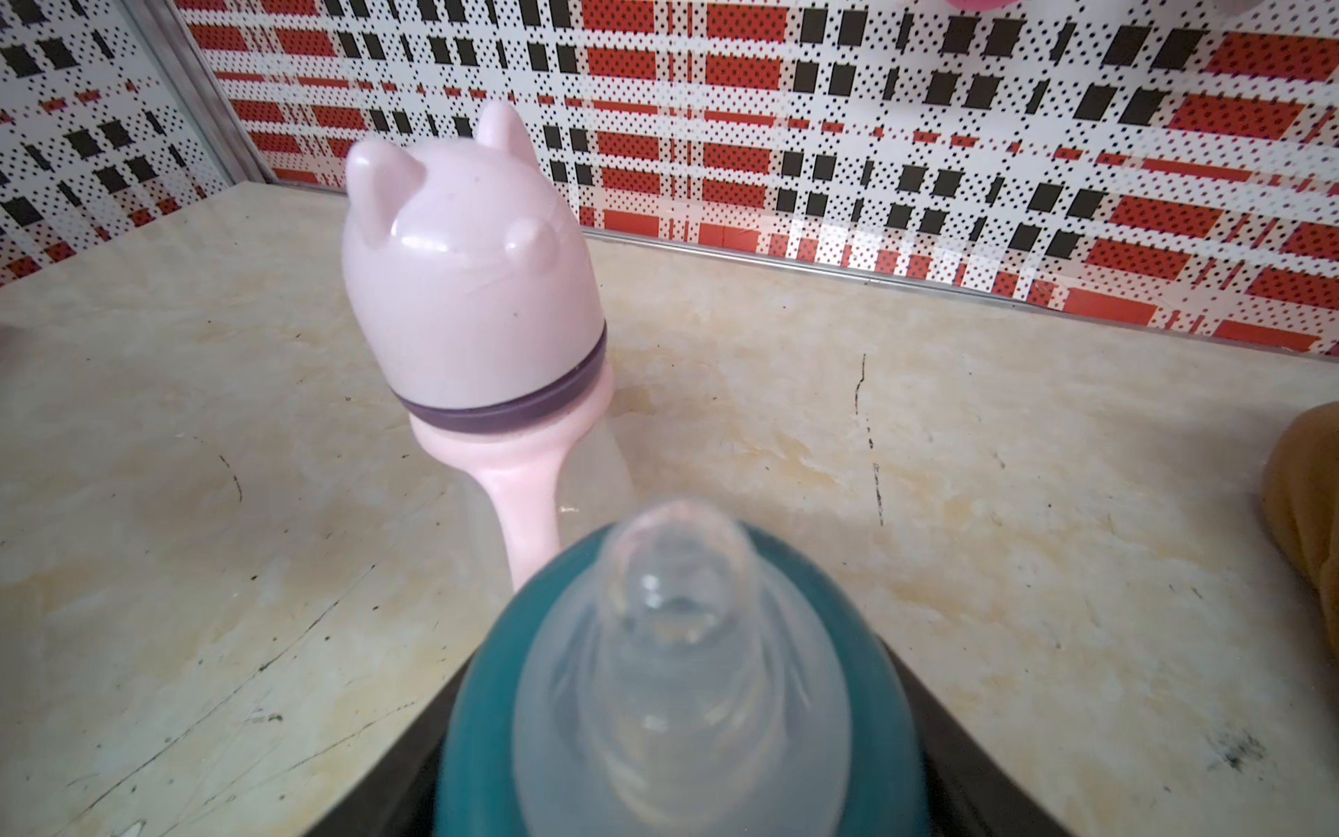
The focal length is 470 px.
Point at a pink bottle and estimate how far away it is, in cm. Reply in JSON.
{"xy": [467, 259], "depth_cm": 11.3}
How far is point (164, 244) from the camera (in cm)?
48.0
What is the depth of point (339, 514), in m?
0.269
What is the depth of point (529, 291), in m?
0.120
